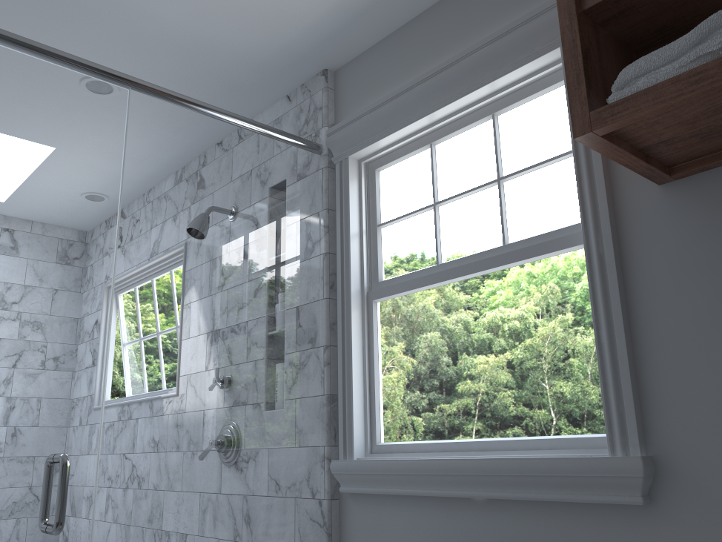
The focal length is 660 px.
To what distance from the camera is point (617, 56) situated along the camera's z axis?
136cm

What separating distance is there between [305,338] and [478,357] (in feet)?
30.0

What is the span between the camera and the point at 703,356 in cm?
133

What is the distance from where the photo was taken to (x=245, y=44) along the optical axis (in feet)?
7.62

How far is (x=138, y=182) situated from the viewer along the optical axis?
6510mm

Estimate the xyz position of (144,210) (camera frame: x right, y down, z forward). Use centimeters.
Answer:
(-214, -59, 651)

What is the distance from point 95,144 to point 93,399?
7.64 feet

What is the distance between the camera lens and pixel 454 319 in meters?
14.6

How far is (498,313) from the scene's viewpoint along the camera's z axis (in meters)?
14.3

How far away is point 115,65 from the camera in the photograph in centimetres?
243

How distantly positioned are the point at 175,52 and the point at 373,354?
1289 mm

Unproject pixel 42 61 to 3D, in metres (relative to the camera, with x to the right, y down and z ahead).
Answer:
(-2.73, -1.79, 5.65)

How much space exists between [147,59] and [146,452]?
353 centimetres

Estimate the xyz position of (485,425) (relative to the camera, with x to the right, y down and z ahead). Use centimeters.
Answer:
(255, 318, 1351)

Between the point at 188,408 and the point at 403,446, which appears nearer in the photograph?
the point at 403,446

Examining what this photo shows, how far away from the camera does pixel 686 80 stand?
3.55 ft

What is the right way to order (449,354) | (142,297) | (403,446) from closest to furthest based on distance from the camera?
(403,446)
(142,297)
(449,354)

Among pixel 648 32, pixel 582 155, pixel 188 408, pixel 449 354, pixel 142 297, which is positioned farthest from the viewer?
pixel 449 354

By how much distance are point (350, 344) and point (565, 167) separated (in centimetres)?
186

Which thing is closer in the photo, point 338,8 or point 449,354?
point 338,8

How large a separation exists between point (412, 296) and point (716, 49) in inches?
552

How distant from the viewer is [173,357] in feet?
18.9

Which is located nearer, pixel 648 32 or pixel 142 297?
pixel 648 32
